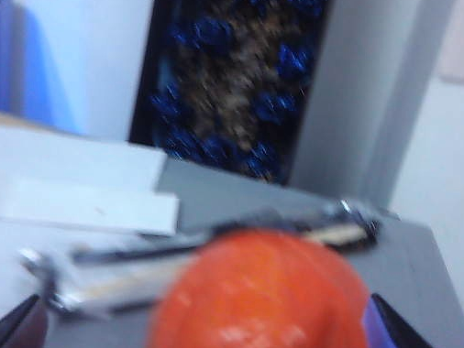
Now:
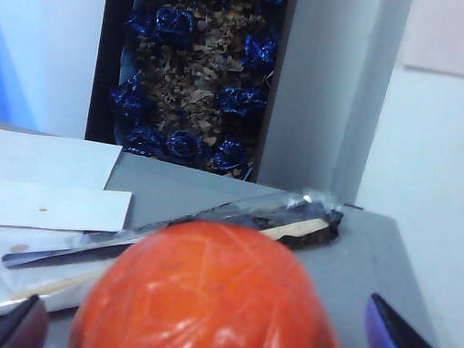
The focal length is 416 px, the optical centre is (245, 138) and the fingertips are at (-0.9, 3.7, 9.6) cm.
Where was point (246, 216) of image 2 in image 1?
[290, 225]
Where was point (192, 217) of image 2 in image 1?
[238, 222]
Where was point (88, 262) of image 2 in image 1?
[149, 263]
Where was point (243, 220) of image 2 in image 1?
[288, 228]
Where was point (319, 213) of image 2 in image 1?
[358, 223]
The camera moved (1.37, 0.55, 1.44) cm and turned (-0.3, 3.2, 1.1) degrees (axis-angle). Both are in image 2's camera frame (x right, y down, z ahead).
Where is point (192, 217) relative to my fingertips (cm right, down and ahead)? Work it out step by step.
Same point in image 1: (238, 222)
Lens distortion: small
Corrected for the turn = (238, 222) rotated by (0.3, -3.2, -1.1) degrees = (216, 220)
Shift in x = 216 - 192 = 24 px
Pixels from centre = 216 - 245 = -29 px
Depth = (focal length · move right - pixels from centre · move ahead) / shift = (416 · 1.37 - (-29) · 1.44) / 24 = (569.92 - (-41.76)) / 24 = 611.68 / 24 = 25.5 cm
Right of the camera = (x - centre x) · depth / focal length = (192 - 245) · 25.5 / 416 = -3.2 cm
Down from the camera = (y - centre y) · depth / focal length = (217 - 138) · 25.5 / 416 = 4.8 cm
Offset = (right, down, depth) - fingertips = (-3.2, 4.8, 25.5) - (-0.9, 3.7, 9.6) = (-2.3, 1.1, 15.9) cm
Would the fingertips close on that exact spot? no
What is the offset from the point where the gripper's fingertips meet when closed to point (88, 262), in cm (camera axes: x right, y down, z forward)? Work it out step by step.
Same point in image 1: (149, 263)
Lens distortion: small
Corrected for the turn = (149, 263) rotated by (0.3, -3.2, -1.1) degrees = (127, 264)
Shift in x = 127 - 88 = 39 px
Pixels from centre = 127 - 245 = -118 px
Depth = (focal length · move right - pixels from centre · move ahead) / shift = (416 · 1.37 - (-118) · 1.44) / 39 = (569.92 - (-169.92)) / 39 = 739.84 / 39 = 19.0 cm
Right of the camera = (x - centre x) · depth / focal length = (88 - 245) · 19.0 / 416 = -7.2 cm
Down from the camera = (y - centre y) · depth / focal length = (262 - 138) · 19.0 / 416 = 5.7 cm
Offset = (right, down, depth) - fingertips = (-7.2, 5.7, 19.0) - (-0.9, 3.7, 9.6) = (-6.3, 2.0, 9.4) cm
Would the fingertips close on that exact spot? no
